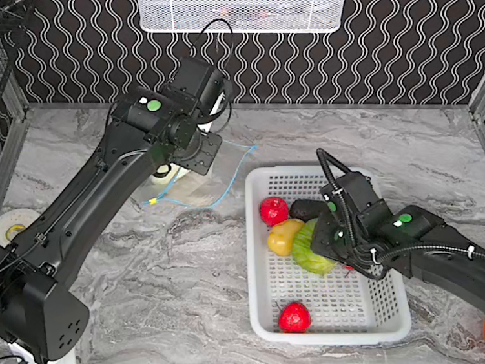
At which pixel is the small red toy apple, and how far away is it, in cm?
(274, 211), 97.1 cm
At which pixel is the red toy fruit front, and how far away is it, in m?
(294, 317), 0.833 m
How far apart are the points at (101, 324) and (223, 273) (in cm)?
24.6
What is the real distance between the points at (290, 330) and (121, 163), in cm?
48.7
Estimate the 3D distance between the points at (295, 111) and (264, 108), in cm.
8.0
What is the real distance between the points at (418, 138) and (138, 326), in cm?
77.7
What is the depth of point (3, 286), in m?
0.51
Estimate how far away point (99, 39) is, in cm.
112.6
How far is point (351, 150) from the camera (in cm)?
114.7
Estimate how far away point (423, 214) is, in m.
0.61
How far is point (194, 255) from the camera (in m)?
0.97
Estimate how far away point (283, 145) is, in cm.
115.0
